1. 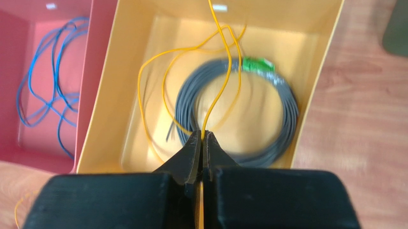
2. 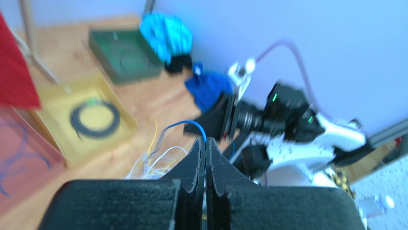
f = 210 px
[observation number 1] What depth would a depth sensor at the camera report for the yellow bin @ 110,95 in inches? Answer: 8.1
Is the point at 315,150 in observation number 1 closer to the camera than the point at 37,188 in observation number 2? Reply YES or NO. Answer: YES
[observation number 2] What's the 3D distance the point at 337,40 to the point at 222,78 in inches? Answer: 15.8
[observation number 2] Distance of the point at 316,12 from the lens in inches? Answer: 24.1
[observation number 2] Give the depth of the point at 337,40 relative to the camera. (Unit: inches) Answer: 24.1
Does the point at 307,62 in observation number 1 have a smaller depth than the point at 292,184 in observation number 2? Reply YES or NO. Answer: YES
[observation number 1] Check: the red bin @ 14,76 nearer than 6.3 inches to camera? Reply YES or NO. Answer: NO
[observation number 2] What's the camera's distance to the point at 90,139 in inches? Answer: 20.9
